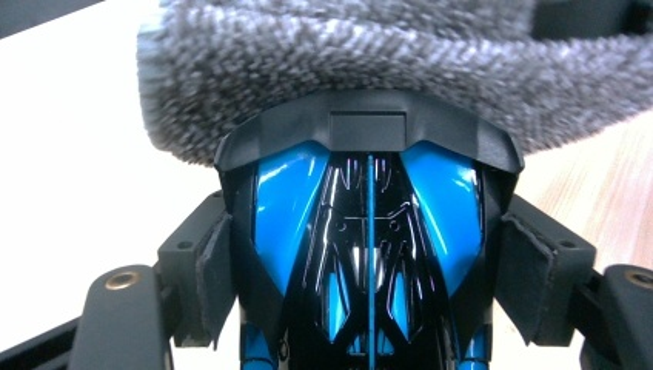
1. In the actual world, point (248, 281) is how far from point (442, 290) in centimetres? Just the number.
4.4
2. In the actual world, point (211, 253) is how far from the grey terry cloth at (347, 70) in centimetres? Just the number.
4.8
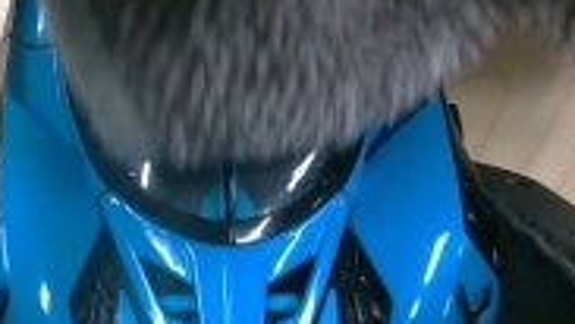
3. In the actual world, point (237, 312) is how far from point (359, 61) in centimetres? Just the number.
3.0
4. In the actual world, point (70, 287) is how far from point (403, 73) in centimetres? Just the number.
4.3
